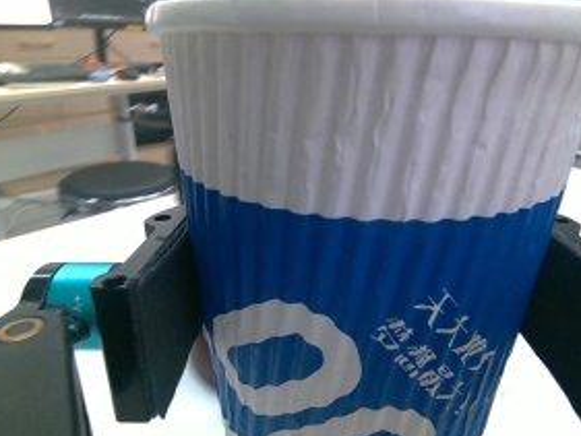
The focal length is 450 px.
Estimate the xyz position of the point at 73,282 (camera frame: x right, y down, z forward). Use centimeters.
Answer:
(-3.9, 1.1, 8.1)

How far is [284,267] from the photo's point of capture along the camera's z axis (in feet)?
0.21

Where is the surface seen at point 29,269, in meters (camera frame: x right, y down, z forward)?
(-0.198, 0.040, 0.349)

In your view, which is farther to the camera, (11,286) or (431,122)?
(11,286)

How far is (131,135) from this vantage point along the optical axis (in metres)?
1.94

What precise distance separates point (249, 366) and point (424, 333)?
0.03 metres

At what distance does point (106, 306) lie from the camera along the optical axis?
71mm

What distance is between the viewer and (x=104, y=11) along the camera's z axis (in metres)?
1.72

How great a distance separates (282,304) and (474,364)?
0.111 feet

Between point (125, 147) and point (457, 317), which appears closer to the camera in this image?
point (457, 317)

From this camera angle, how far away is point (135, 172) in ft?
4.23

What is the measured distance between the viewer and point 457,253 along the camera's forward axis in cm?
6.0

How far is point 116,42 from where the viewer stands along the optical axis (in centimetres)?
242.3

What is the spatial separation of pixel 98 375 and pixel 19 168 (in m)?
1.72

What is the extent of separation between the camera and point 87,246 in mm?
386
